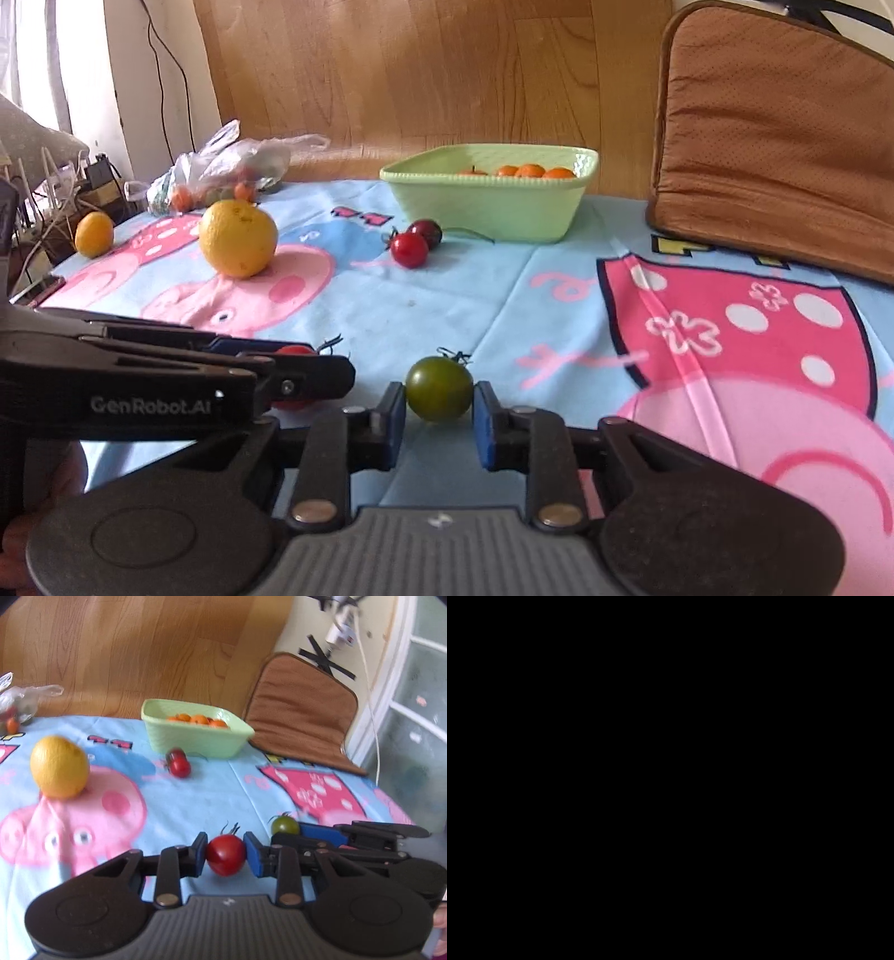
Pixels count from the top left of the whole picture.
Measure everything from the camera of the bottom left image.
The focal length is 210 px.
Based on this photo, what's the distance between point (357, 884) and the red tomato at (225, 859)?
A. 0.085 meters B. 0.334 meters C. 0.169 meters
A. 0.085 meters
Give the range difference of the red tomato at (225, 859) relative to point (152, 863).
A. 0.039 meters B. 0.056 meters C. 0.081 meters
A. 0.039 meters
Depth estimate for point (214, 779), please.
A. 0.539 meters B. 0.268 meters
B. 0.268 meters
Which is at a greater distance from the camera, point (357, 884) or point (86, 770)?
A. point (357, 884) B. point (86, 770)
B. point (86, 770)
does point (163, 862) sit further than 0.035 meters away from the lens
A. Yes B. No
A. Yes
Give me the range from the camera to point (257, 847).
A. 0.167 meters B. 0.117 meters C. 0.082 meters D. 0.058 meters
B. 0.117 meters
